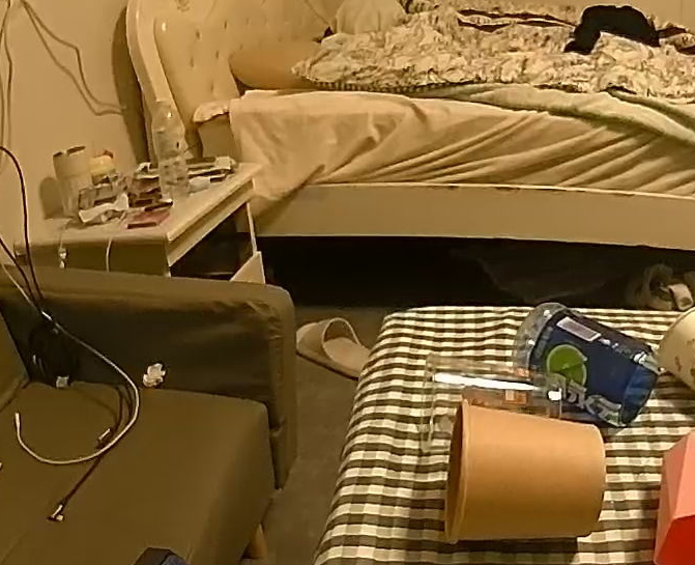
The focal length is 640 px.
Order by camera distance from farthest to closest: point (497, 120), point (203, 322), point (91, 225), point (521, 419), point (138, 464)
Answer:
point (497, 120), point (91, 225), point (203, 322), point (138, 464), point (521, 419)

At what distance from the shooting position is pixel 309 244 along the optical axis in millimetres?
1957

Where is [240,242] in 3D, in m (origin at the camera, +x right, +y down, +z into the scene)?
(-0.264, -0.103, 1.563)

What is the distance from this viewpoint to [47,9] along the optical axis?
4.050 ft

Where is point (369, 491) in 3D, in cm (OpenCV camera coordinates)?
(1.3, 14.4, 42.4)

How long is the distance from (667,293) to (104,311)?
53.73 inches

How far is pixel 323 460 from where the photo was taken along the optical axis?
1.217 metres

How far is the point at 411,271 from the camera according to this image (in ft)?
6.369

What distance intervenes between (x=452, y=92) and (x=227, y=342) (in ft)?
3.050

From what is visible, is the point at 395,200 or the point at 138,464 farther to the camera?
the point at 395,200

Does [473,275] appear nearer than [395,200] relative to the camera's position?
No

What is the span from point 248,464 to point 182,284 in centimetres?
29.8

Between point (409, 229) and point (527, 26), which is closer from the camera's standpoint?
point (409, 229)

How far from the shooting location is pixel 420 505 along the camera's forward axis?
1.345 ft

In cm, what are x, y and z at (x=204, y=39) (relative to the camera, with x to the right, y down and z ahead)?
(-42.8, -70.8, 173.3)

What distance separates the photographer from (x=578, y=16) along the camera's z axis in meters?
2.156

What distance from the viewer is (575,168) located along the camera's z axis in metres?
1.445

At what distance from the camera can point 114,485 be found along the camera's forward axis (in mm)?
758

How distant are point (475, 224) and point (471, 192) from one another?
0.273 ft

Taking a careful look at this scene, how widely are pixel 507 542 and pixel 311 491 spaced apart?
81.6 cm

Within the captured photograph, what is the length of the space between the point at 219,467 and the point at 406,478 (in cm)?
42.4

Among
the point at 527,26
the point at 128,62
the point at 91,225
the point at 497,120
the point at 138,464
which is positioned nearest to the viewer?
the point at 138,464

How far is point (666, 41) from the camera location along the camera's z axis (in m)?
1.966
